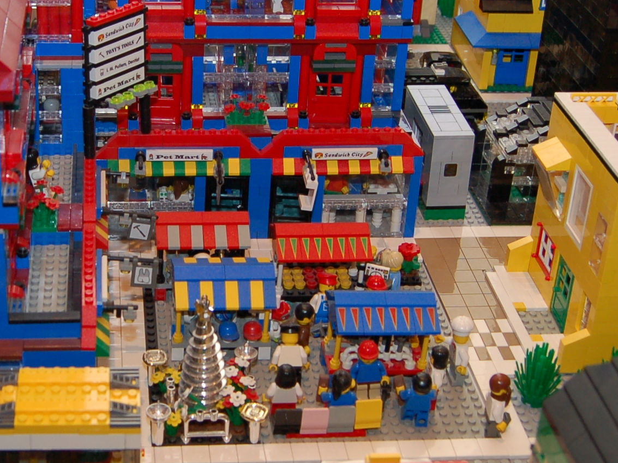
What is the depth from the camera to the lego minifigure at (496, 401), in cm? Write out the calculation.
Edges: (499, 372), (497, 437)
True size parallel to the image plane ~ 3.9 cm
Apparent size = sqrt((499 - 497)**2 + (437 - 372)**2) = 65 px
Focal length ~ 1230 px
Distance = focal length * true size / apparent size = 1230 * 3.9 / 65 = 73.8 cm
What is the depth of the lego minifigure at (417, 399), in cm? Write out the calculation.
Edges: (420, 371), (420, 428)
True size parallel to the image plane ~ 3.4 cm
Apparent size = 428 - 371 = 57 px
Distance = focal length * true size / apparent size = 1230 * 3.4 / 57 = 73.4 cm
